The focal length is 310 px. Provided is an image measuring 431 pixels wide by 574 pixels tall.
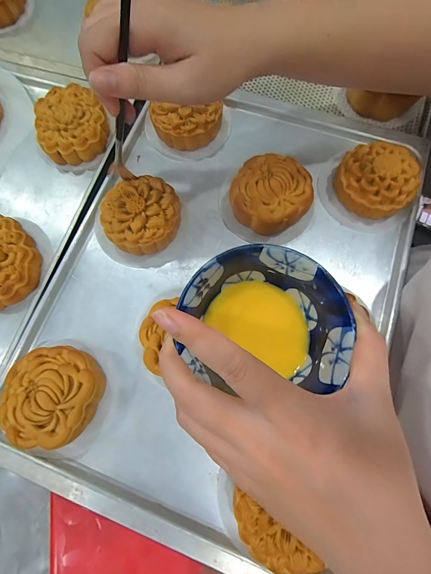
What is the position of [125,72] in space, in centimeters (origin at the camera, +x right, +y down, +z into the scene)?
(-5.5, -13.2, 18.0)

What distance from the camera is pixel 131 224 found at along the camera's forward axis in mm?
278

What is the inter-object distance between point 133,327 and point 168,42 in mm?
223

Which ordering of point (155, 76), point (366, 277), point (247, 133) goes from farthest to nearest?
point (247, 133) → point (366, 277) → point (155, 76)

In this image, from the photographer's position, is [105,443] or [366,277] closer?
[105,443]

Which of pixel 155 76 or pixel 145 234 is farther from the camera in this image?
pixel 145 234

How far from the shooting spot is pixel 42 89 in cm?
35.4

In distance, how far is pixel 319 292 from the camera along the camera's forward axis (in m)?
0.210

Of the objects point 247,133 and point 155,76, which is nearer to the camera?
point 155,76

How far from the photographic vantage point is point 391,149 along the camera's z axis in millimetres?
296

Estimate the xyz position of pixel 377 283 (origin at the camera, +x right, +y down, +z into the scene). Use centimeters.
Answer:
(15.8, -0.5, 31.2)

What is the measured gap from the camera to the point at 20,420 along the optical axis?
0.774 ft

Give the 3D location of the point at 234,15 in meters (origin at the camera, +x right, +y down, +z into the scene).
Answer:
(0.012, -0.174, 0.189)

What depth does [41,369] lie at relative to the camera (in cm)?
24.6

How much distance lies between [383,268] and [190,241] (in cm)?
19.2

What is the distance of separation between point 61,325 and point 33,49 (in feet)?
1.173

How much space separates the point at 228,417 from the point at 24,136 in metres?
0.375

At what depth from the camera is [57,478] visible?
251mm

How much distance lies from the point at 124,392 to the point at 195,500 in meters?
0.104

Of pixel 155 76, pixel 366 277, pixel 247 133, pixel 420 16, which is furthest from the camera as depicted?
pixel 247 133

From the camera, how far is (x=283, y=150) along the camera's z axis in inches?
13.44

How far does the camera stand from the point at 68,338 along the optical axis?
11.14 inches

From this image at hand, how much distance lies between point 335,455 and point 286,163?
24.6 cm
